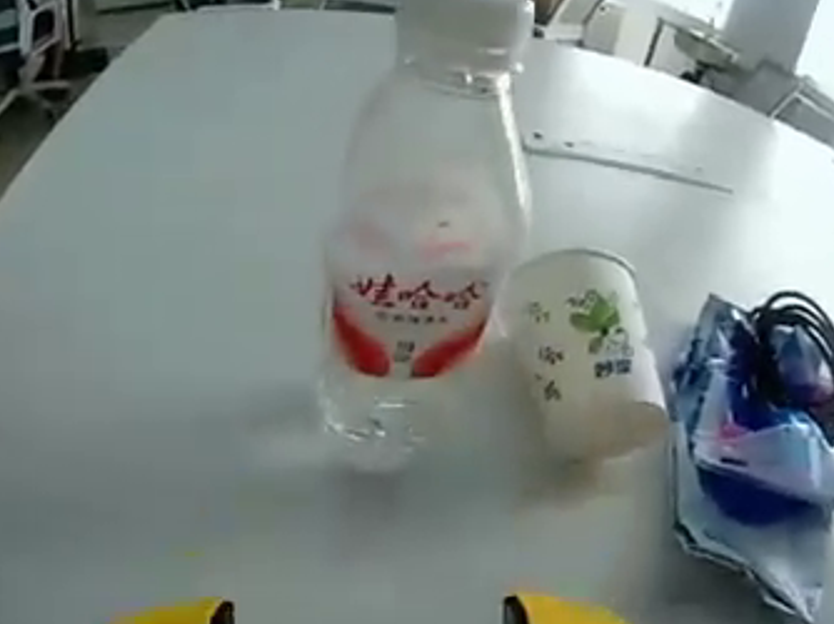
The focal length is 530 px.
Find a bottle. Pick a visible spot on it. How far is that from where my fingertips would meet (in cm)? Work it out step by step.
Where the fingertips would meet: pixel (360, 575), depth ≈ 12.4 cm
Bottle: pixel (430, 228), depth ≈ 12.3 cm
Ahead = object depth − fingertip depth = 12.3 − 12.4 = -0.1 cm
Right of the fingertips ≈ 1.7 cm
Down from the fingertips ≈ -8.5 cm
Total distance = √(ahead² + right² + down²) = √((-0.1)² + 1.7² + (-8.5)²) = 8.7 cm
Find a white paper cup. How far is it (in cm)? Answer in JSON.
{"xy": [568, 313], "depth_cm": 21.0}
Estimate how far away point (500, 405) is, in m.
0.24
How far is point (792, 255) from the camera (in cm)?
41.8
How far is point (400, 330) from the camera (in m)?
0.15
